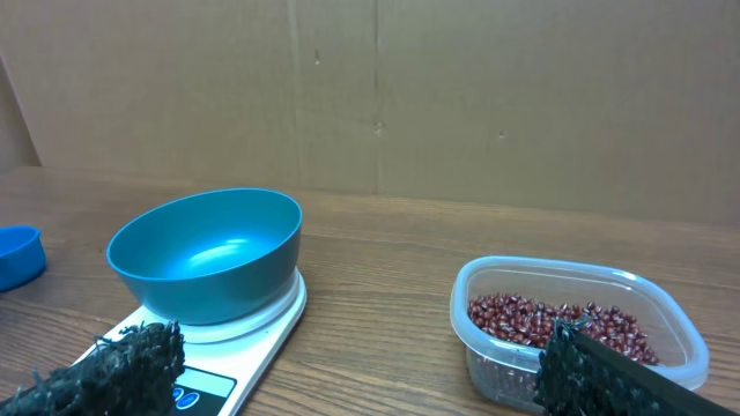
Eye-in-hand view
- For the white scale at (232, 348), what's the left/right correction for the gripper? Use inches. Digits only. Use signs: + is right.
= -4.4
- Sideways adjustment for the bright blue bowl at (204, 254)? Use inches. Digits only. Use signs: + is right.
= -7.0
- The bright blue bowl at (204, 254): still ahead of the fingertips after they advance 20 inches in the direction they face? Reply YES or NO.
= NO
- Given the gripper's current pointing direction, how far ahead of the fingertips is the white scale at (232, 348)? Use inches. Digits only.
= 6.3
